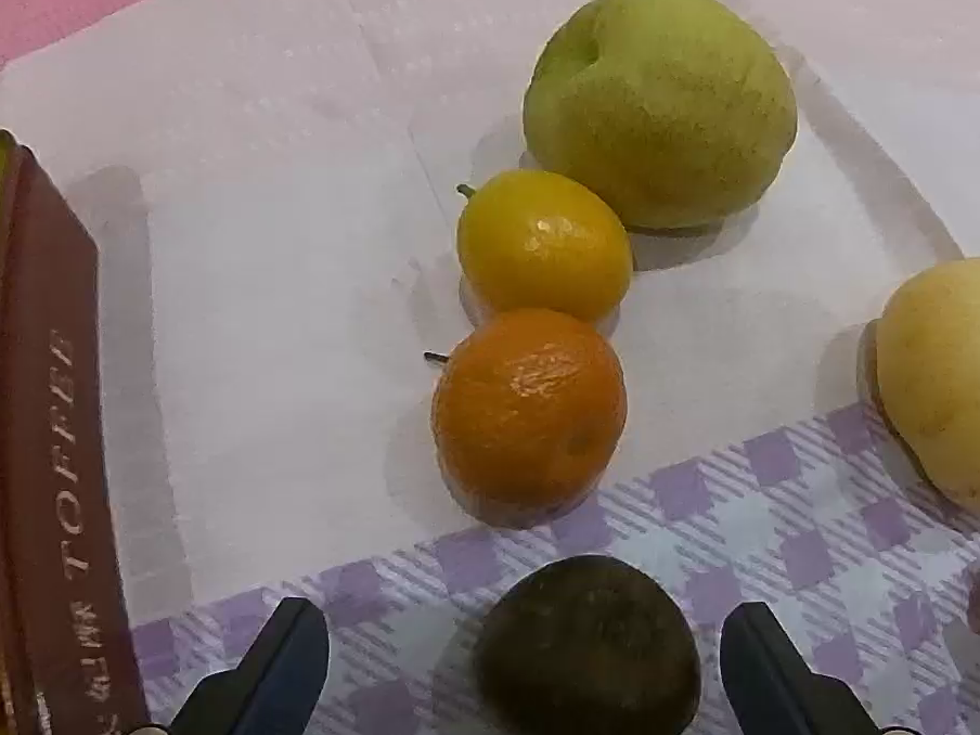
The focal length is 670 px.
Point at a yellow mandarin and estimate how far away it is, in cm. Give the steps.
Pixel: (543, 247)
Endpoints: (457, 236), (632, 254)
Apparent size = √((632 − 457)² + (254 − 236)²) = 176 px
True size ≈ 3.8 cm
Depth = focal length × true size ÷ apparent size = 670 × 3.8 ÷ 176 = 14.5 cm
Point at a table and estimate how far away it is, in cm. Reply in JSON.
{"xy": [259, 307], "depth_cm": 15.9}
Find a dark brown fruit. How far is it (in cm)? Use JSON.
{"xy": [587, 672], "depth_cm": 11.1}
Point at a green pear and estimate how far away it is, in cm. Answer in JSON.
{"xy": [660, 106], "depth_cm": 12.7}
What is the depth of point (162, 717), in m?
0.124
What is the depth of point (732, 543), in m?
0.147
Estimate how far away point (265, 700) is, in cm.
8.5
